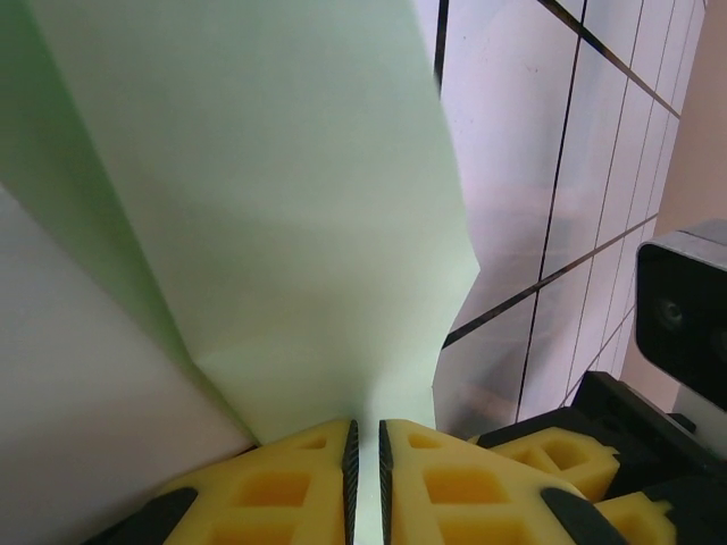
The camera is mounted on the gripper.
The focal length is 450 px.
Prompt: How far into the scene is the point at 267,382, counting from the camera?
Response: 3.0 inches

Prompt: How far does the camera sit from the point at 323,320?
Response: 3.3 inches

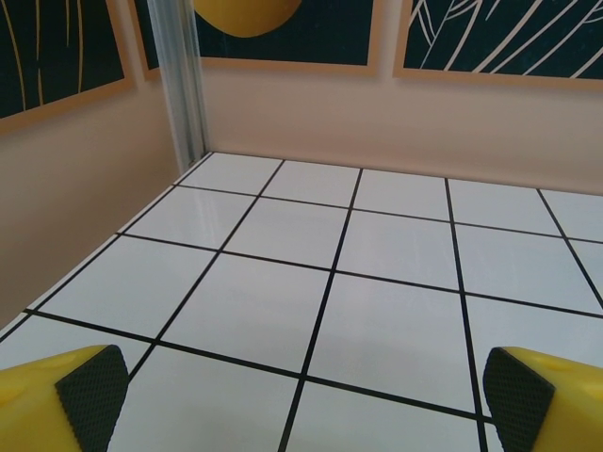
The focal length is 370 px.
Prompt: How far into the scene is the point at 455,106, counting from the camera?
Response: 17.0 inches

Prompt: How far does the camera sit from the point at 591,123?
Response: 15.9 inches

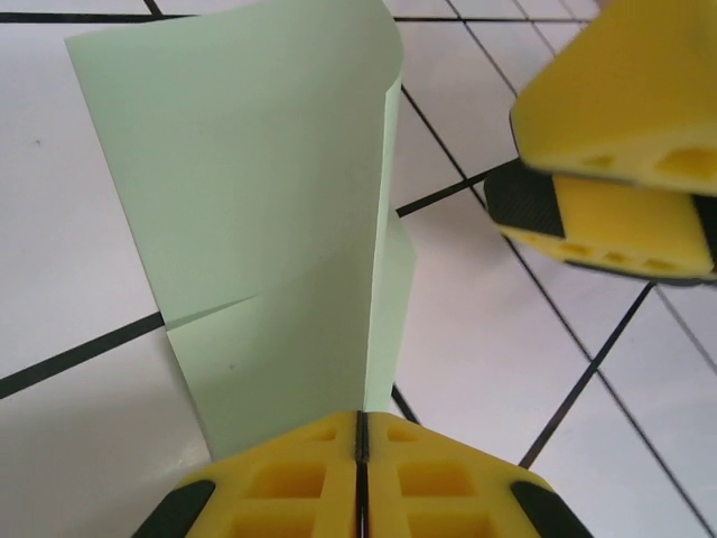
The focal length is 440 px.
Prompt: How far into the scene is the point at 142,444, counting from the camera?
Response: 3.9 inches

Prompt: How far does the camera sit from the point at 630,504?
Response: 6.7 inches

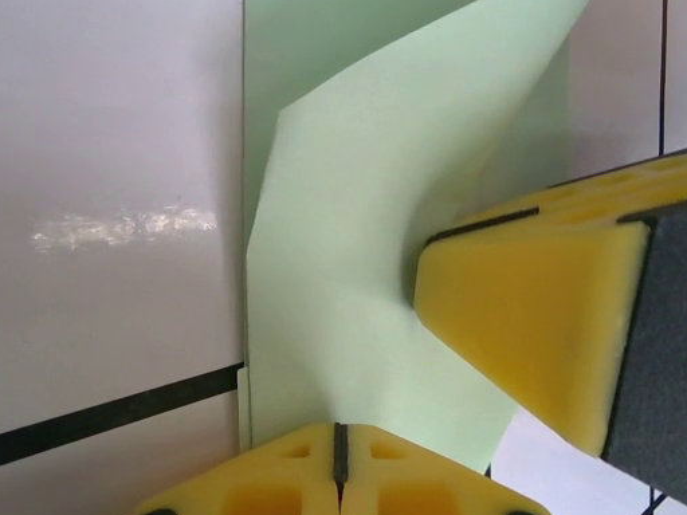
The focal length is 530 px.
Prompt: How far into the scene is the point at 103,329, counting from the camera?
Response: 2.8 inches

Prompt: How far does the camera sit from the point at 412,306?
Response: 4.2 inches

